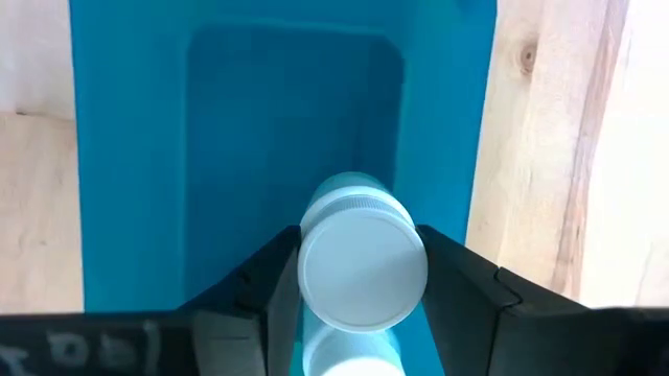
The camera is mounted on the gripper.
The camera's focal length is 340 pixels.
What's the camera's distance to the spot at (590, 53), in cm? Leave out the unit. 17.2
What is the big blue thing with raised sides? A plastic bin or tray.
So how far away from us is the white capped pill bottle at (362, 264) in this picture, in cm? Leave out the unit. 8.8
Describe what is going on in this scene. A black gripper has its two fingers on either side of a bottle with a round white lid, seen from above. Another white-topped bottle is partly visible at the bottom edge. Beneath them is a blue bin on a pale wooden surface.
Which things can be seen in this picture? A blue bin, two white-capped bottles, black gripper fingers and a light wooden surface.
